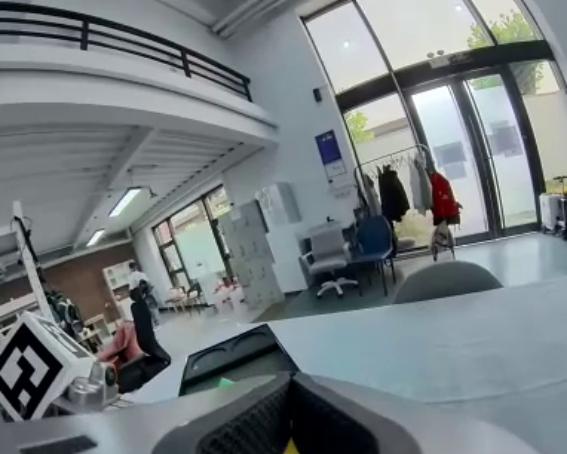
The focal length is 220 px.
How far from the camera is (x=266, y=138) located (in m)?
3.397

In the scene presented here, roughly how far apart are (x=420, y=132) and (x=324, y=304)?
111.34 inches

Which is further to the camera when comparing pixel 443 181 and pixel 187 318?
pixel 187 318

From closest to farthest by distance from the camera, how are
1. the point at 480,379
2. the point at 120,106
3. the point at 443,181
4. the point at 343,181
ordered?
the point at 480,379 < the point at 120,106 < the point at 443,181 < the point at 343,181

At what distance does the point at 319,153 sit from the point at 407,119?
4.645 feet

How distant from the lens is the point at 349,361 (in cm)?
41.7

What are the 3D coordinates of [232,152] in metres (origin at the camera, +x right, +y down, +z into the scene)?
(-0.907, -1.348, 3.946)

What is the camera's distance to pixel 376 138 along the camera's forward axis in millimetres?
3246

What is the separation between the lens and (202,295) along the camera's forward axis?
4780 mm

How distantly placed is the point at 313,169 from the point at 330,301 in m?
2.007

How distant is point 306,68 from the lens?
3269mm

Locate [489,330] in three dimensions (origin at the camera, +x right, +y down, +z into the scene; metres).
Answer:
(0.436, 0.200, 0.334)

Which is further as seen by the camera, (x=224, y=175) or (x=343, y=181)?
(x=224, y=175)

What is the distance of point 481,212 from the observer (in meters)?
2.674

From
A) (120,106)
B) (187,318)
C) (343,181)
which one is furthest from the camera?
(187,318)

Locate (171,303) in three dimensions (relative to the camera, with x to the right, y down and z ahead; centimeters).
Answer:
(-281.5, 182.7, 502.5)

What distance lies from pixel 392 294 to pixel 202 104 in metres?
3.003

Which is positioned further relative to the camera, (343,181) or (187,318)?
(187,318)

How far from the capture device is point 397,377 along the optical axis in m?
0.329

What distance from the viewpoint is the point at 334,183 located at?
3.338 meters

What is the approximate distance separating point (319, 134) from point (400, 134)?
1.200 m

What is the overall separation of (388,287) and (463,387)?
2.384 metres

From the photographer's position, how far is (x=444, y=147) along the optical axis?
282.6 cm
